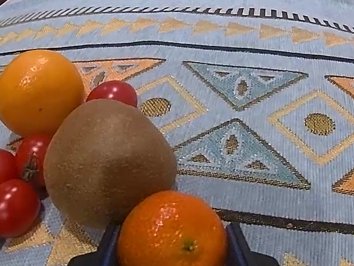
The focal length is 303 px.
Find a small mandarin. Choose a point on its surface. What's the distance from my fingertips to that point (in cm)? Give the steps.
Where the fingertips would meet: at (174, 239), depth ~ 12.9 cm
Small mandarin: at (172, 244), depth ~ 9.8 cm
Ahead = object depth - fingertip depth = 9.8 - 12.9 = -3.1 cm
Right of the fingertips ~ -0.1 cm
Down from the fingertips ~ -0.7 cm
Distance = sqrt(ahead**2 + right**2 + down**2) = sqrt((-3.1)**2 + (-0.1)**2 + (-0.7)**2) = 3.2 cm
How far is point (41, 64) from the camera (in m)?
0.154
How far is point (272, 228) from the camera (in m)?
0.130
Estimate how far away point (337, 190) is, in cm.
13.7
